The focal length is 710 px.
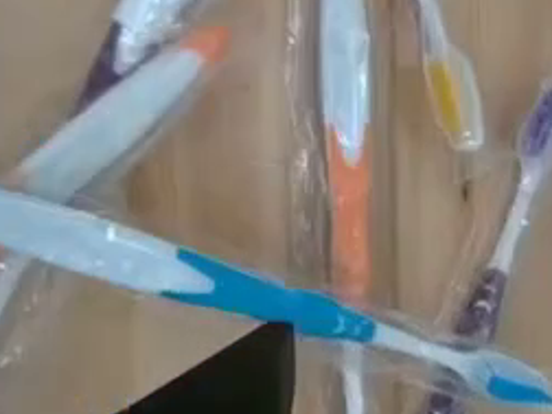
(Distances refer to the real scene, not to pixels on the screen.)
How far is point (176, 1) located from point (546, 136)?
116mm

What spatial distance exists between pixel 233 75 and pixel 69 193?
0.054 metres

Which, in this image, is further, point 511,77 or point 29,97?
point 511,77

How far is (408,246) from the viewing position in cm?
21.6

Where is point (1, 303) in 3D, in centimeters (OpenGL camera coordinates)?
(-6.8, -2.4, -19.0)

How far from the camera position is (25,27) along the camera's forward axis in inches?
7.47

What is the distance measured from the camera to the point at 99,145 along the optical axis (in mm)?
183

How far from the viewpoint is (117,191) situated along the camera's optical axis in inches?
7.61

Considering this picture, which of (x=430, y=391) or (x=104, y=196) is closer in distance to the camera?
(x=104, y=196)

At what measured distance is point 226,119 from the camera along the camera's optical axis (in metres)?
0.202

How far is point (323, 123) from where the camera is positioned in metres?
0.207

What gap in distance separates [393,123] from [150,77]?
7.2 centimetres

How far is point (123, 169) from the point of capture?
0.620ft

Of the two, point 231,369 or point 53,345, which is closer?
point 231,369

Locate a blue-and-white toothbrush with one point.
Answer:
(217, 281)

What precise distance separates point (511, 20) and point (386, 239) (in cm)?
8.1

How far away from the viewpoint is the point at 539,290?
0.228 metres

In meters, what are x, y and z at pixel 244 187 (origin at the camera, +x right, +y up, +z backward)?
(-0.008, 0.005, -0.204)
